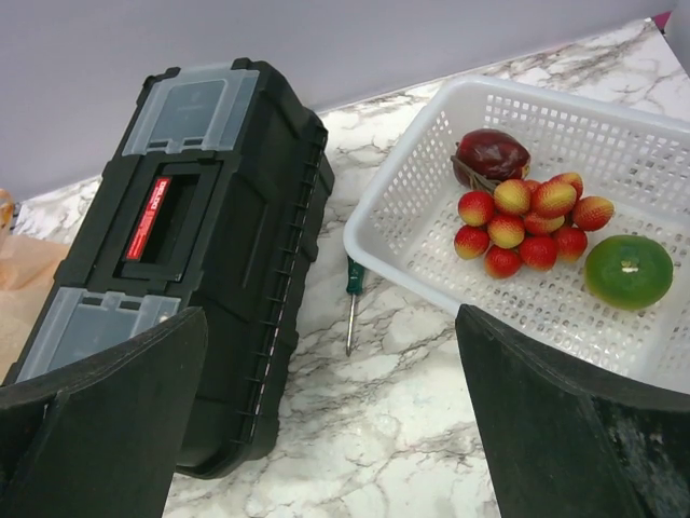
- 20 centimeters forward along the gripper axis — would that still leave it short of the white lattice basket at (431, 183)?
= Yes.
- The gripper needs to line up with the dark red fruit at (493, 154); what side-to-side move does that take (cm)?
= right by 17.1
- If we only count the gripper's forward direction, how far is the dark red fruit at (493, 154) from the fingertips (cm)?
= 31.2
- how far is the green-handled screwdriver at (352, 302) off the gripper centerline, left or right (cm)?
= right by 1.3
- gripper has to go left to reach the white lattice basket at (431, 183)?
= No.
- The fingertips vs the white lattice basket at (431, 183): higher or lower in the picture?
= Lower.
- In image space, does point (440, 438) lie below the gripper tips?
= Yes.
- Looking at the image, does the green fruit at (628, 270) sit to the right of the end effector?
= Yes.
